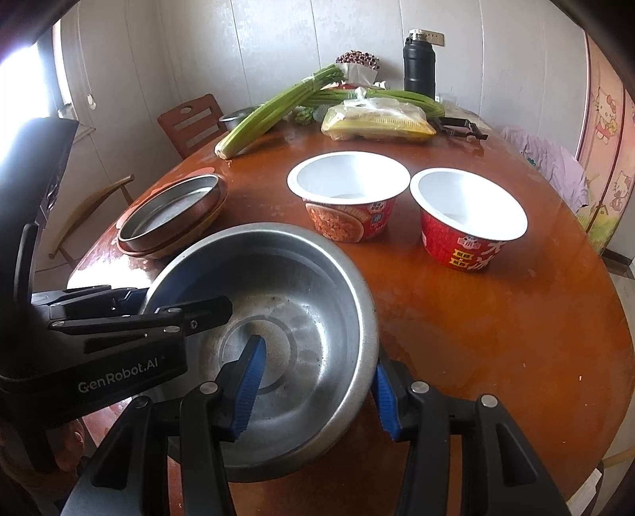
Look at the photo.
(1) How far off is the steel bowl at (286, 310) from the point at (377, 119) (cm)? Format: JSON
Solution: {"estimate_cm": 39.0}
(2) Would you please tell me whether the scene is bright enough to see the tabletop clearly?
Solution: Yes, it is well lit.
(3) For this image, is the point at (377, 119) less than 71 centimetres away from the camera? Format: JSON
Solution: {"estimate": true}
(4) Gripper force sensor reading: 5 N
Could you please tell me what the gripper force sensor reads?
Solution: 5 N
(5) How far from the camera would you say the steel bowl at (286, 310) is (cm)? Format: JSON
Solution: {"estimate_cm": 15.8}
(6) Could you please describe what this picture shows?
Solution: A black gripper with blue pads is at a metal bowl on a glossy reddish-brown table, with paper tubs, stacked dishes, green vegetables and a black bottle further back.
